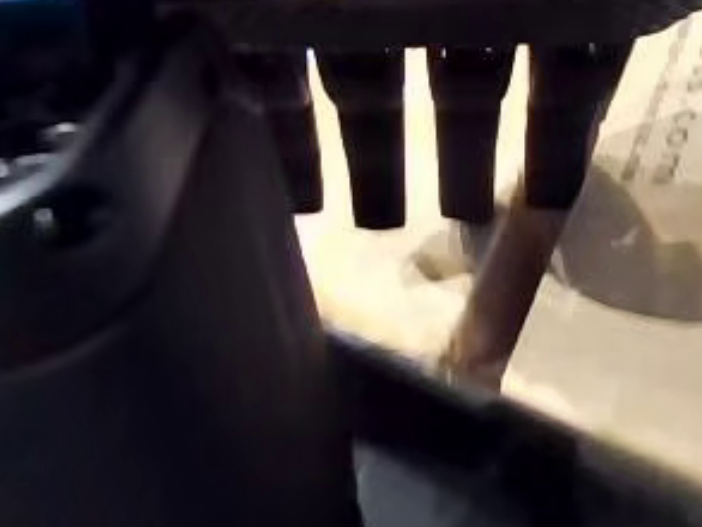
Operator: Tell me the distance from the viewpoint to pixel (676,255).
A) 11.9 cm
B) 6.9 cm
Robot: A) 11.9 cm
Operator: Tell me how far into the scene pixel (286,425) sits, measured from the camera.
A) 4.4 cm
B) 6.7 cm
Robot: B) 6.7 cm
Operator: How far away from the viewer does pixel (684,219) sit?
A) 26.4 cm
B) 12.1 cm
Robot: B) 12.1 cm
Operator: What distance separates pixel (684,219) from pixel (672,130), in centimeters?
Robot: 2.0 cm
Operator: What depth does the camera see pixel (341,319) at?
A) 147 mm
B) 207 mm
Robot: A) 147 mm
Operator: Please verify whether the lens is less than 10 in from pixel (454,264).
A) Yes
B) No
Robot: A) Yes
